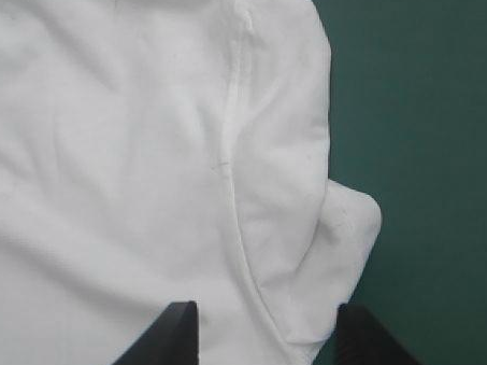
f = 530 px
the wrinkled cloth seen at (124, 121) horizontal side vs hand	left
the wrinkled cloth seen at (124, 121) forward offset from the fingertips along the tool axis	23 cm
